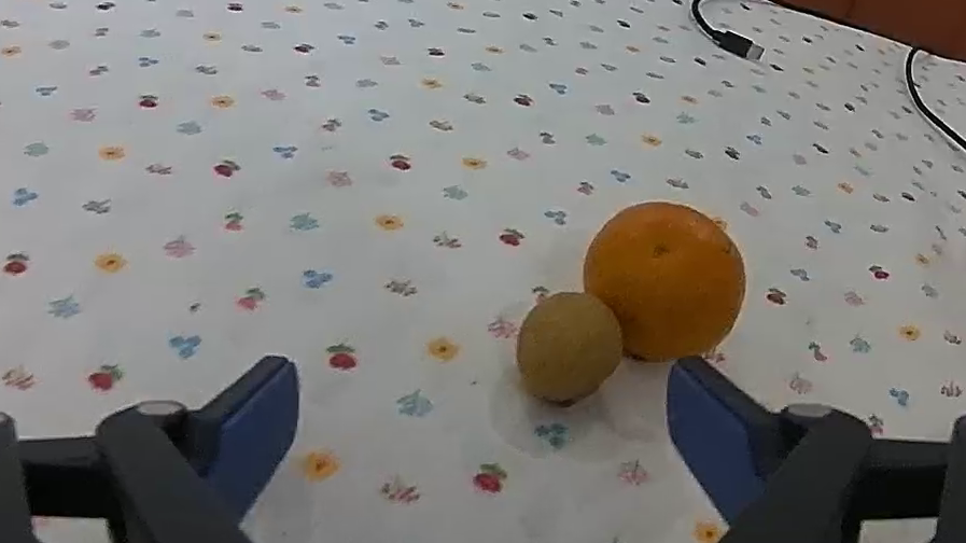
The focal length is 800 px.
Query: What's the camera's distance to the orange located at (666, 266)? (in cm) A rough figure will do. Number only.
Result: 19
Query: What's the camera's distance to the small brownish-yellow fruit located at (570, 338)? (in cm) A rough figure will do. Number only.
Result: 18
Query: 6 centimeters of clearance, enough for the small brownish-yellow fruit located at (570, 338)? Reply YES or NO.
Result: YES
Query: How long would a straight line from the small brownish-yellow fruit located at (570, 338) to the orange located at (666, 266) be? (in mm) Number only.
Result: 31
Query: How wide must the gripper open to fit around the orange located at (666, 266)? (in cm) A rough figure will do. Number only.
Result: 4
